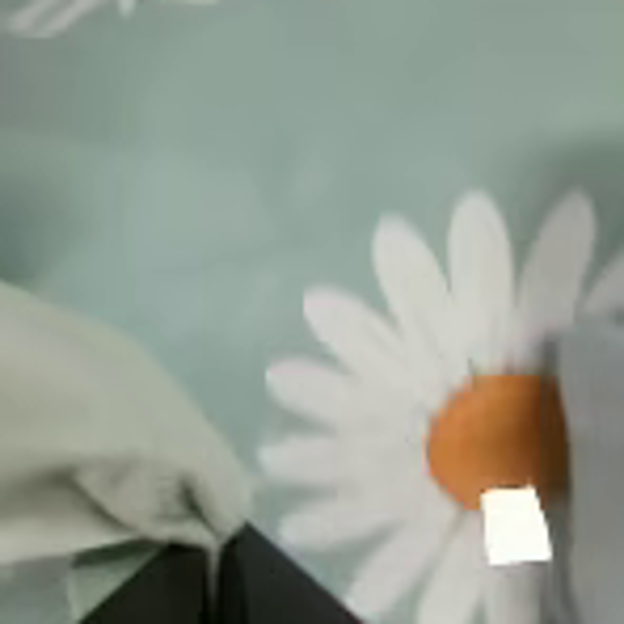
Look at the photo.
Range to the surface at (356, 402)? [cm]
Roughly 24 cm.
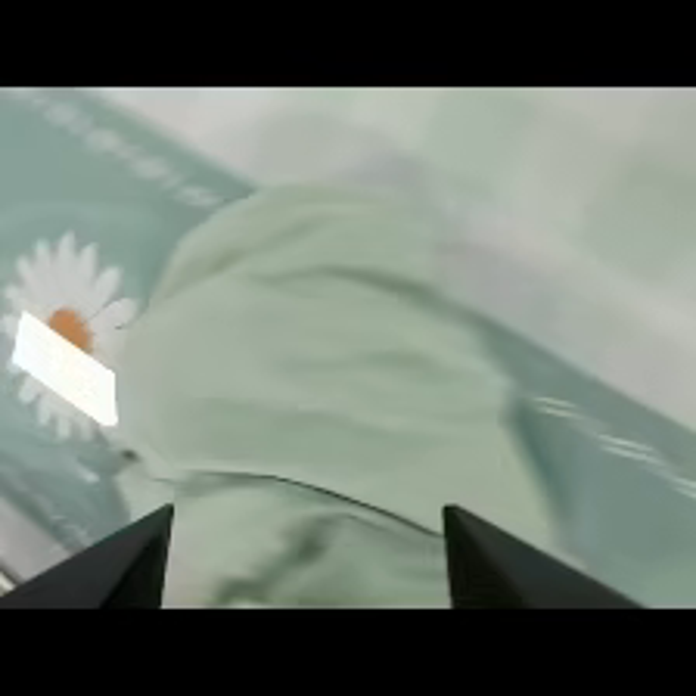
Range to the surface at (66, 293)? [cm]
Roughly 44 cm.
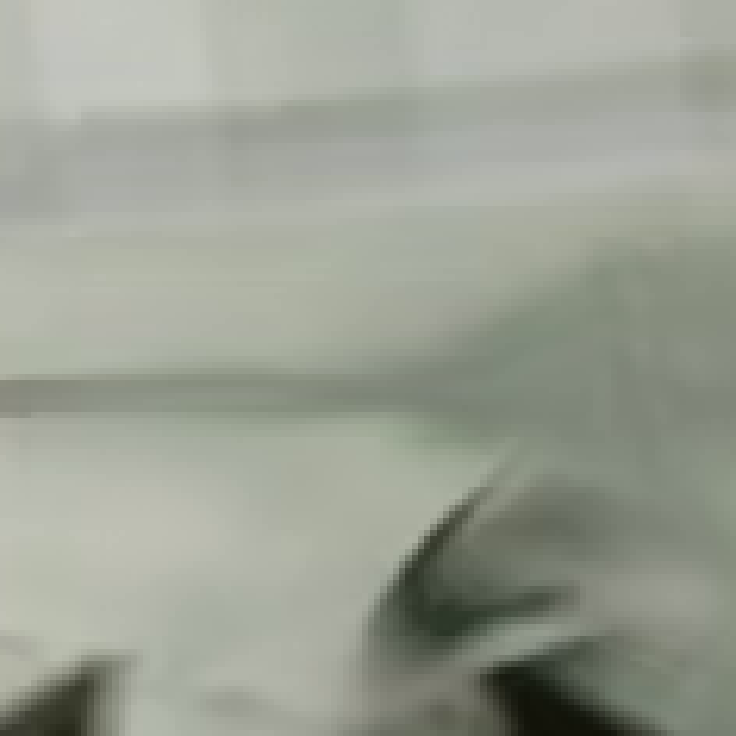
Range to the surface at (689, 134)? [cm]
Roughly 19 cm.
